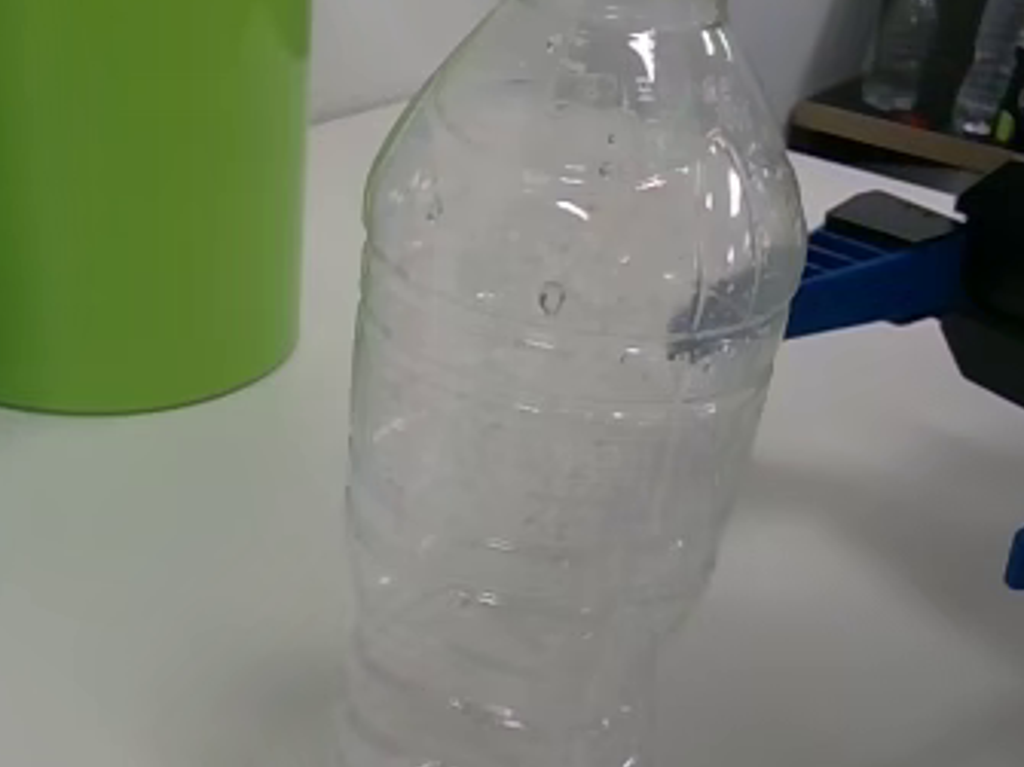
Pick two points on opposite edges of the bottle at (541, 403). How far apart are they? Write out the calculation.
Actual size ≈ 6.2 cm
Edges: (352, 389), (755, 420)
Size in the image = sqrt((755 - 352)^2 + (420 - 389)^2) = 404 px
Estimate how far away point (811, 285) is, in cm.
31.3
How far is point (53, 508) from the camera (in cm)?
37.0
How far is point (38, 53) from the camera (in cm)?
34.5
